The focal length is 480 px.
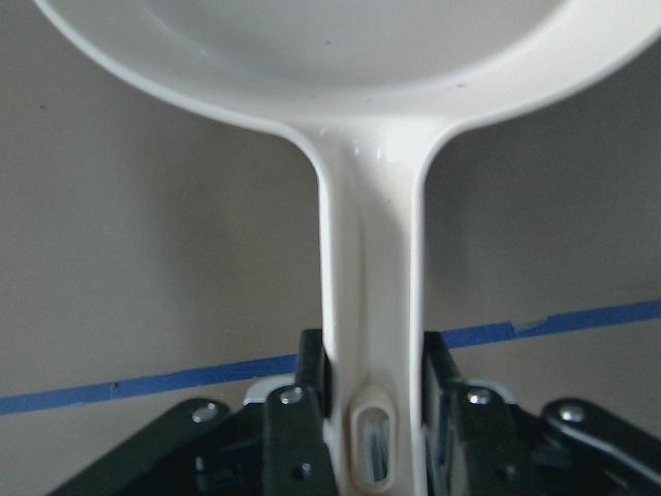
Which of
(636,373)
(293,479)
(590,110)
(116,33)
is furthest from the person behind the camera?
(636,373)

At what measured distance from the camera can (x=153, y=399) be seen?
224 millimetres

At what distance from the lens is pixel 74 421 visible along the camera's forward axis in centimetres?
22.6

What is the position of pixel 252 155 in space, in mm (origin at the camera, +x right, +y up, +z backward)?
(-34, 38, -198)

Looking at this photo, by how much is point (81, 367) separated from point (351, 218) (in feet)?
0.52

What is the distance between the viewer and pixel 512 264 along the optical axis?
8.28 inches

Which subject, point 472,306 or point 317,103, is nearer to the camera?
point 317,103

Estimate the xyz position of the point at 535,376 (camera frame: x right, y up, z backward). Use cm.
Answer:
(9.3, -6.0, -22.2)

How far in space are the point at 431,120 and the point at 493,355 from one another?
4.96 inches

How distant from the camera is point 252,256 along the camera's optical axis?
208mm

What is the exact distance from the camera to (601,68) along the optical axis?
14.2cm

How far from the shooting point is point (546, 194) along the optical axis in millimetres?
203

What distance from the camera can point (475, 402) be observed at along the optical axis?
10.1 centimetres

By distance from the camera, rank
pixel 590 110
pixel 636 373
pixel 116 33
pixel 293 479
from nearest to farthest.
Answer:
pixel 293 479 → pixel 116 33 → pixel 590 110 → pixel 636 373

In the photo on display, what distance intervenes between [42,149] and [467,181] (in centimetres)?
17.7

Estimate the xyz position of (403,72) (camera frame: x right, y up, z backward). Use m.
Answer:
(0.026, 0.066, -0.181)

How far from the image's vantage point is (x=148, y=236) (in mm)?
206

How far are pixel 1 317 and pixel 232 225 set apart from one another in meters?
0.11

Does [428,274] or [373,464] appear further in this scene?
[428,274]

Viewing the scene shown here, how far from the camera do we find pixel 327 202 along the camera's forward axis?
0.14 metres

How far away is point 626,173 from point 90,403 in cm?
26.1

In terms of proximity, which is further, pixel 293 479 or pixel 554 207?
pixel 554 207

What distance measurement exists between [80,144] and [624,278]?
0.24 metres
